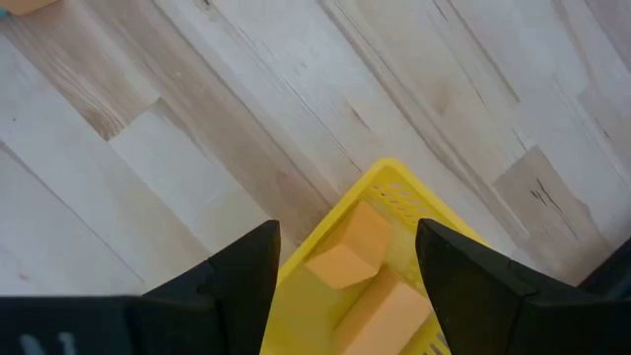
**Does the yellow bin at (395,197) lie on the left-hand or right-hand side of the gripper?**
right

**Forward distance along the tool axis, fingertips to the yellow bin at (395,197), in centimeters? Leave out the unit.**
7.6

